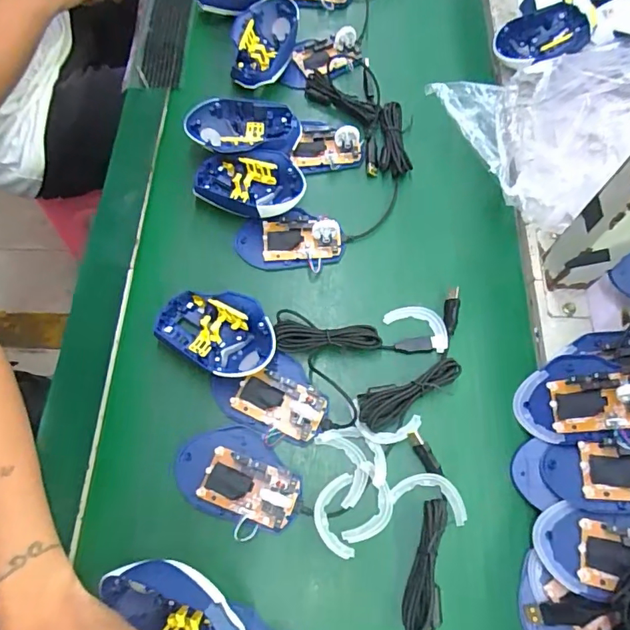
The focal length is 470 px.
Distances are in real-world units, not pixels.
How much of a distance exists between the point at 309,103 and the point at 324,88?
0.025 metres

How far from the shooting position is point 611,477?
355 millimetres

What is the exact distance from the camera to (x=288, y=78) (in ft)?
1.841

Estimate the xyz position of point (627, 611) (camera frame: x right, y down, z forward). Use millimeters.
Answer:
(203, 192, 303)

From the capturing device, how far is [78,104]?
2.307ft

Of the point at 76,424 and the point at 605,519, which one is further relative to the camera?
the point at 76,424

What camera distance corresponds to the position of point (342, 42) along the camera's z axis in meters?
0.563

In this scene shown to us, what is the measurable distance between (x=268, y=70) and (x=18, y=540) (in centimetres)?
51.6

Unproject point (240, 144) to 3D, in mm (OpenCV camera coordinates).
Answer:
(-78, -179, 489)

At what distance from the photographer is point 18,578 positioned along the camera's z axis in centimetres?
33.2

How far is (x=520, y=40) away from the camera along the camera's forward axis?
0.572 meters

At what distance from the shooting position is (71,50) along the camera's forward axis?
2.458ft

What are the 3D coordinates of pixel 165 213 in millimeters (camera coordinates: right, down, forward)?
(-166, -113, 517)

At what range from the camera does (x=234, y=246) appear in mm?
488

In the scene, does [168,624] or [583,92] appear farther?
[583,92]

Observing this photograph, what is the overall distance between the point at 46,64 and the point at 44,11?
99 millimetres

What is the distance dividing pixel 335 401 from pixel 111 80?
63.5cm

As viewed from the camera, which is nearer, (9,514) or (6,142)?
(9,514)

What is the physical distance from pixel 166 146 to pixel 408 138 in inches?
10.98

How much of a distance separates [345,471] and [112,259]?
31.3 centimetres

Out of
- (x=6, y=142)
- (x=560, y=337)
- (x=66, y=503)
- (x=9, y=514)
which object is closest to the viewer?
(x=9, y=514)

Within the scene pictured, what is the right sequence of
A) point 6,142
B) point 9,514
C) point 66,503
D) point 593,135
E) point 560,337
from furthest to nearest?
point 6,142 > point 593,135 > point 560,337 > point 66,503 > point 9,514

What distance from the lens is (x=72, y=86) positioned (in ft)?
2.260
